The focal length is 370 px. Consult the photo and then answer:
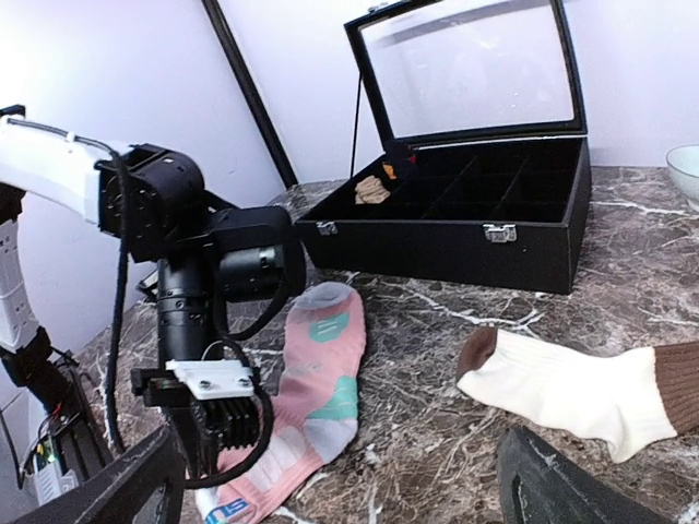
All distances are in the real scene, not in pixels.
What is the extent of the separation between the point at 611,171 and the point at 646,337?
13.74 inches

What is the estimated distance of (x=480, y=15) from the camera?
42.7 cm

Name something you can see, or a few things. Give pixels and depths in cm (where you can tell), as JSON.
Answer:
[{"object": "pale bowl", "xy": [685, 169]}, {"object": "black box", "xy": [459, 236], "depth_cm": 35.2}, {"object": "cream sock", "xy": [564, 391], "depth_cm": 22.7}, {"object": "pink sock", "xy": [327, 359], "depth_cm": 34.7}, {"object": "marble bench", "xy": [438, 317], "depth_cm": 35.8}]

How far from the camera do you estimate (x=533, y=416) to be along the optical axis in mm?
224

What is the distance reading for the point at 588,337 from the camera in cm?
26.0

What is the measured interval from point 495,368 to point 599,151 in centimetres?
44.9

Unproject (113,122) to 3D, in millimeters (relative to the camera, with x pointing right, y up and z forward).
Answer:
(-506, 312, 691)

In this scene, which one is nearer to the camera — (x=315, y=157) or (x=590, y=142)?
(x=590, y=142)

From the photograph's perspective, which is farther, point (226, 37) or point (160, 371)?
point (226, 37)

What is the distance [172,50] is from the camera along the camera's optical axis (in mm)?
763

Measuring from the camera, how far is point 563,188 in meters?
0.392

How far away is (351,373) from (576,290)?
22.8 cm

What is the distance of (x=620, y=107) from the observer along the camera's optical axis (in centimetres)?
42.1

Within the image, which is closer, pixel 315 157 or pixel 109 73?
pixel 109 73

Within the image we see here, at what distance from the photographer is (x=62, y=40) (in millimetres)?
560

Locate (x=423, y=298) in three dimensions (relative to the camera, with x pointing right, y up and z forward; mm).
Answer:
(89, -38, 392)

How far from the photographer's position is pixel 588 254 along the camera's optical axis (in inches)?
13.40

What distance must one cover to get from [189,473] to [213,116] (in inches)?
33.72
